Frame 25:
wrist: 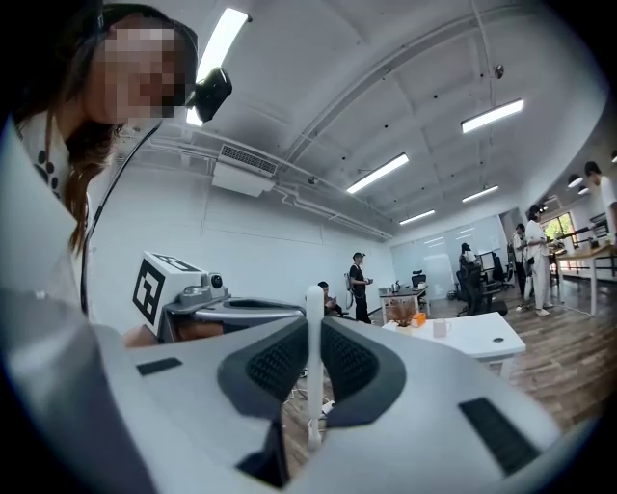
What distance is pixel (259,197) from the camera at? 9.1 ft
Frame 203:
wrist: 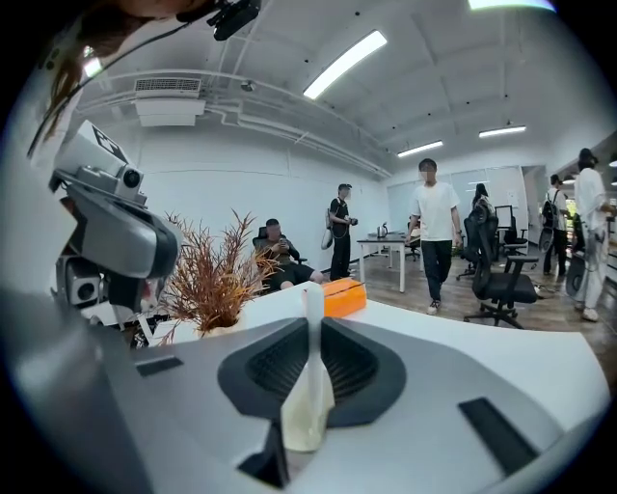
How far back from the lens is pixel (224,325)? 0.7 ft
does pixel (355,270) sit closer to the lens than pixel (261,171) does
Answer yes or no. no
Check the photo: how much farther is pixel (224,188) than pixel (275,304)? 5.1 ft
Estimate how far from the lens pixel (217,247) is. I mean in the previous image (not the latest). 7.0 ft
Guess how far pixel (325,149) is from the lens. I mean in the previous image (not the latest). 8.1 ft
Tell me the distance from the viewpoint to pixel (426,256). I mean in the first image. 15.2 ft
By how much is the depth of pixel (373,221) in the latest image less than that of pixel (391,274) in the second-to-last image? 3.9 ft
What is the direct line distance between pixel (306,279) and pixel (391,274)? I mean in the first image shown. 14.1 ft
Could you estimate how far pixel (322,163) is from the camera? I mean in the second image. 10.3 ft
